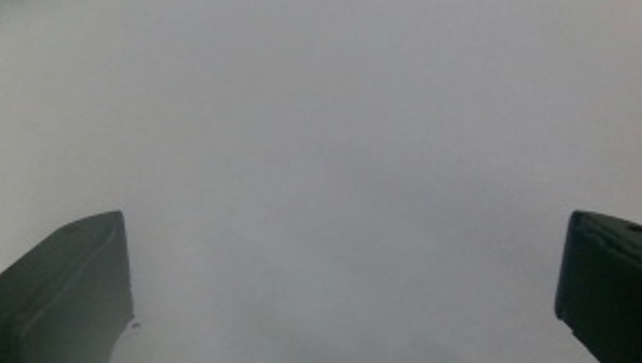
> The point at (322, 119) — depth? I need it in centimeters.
19.7 centimeters.
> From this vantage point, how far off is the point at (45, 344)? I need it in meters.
0.060 meters.
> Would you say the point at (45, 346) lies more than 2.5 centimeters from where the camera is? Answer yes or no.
Yes.
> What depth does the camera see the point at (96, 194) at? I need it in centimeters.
17.4 centimeters.
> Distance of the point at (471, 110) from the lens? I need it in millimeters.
198 millimeters.
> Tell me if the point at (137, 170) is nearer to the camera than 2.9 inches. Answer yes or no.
No.
